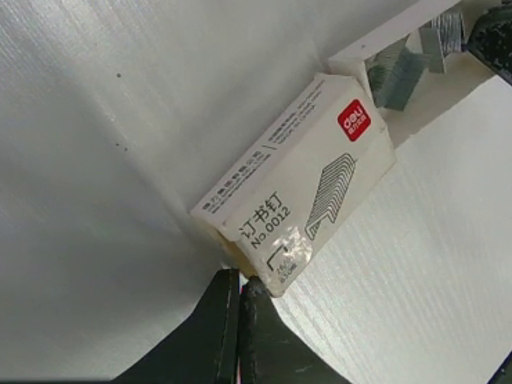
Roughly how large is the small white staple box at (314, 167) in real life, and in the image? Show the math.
Physical size ≈ 5.3 cm
Opposite edges: (234, 255), (372, 106)
Apparent size = sqrt((372 - 234)^2 + (255 - 106)^2) = 203 px
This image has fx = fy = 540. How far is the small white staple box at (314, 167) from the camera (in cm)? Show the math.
Depth = focal length * physical size / apparent size = 540 * 5.3 / 203 = 14.1 cm
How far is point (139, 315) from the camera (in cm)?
13.8
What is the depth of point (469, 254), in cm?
22.2
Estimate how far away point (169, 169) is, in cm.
13.1
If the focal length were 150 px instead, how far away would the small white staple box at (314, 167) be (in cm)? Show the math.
Depth = focal length * physical size / apparent size = 150 * 5.3 / 203 = 3.9 cm
